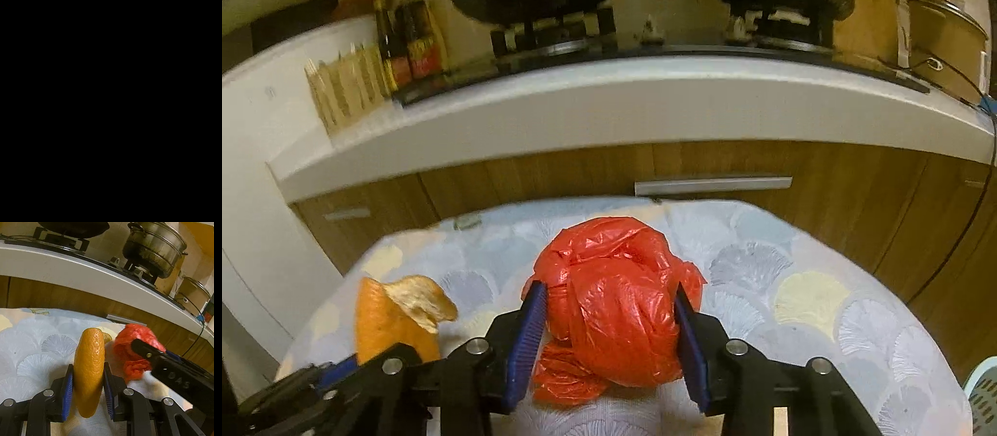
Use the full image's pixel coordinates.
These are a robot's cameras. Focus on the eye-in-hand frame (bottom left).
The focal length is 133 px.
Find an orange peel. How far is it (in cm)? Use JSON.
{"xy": [89, 371], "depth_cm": 10.0}
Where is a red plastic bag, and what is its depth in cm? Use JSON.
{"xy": [124, 345], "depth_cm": 18.0}
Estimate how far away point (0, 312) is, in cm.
17.2
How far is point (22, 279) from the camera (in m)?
0.209
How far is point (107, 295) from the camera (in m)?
0.270
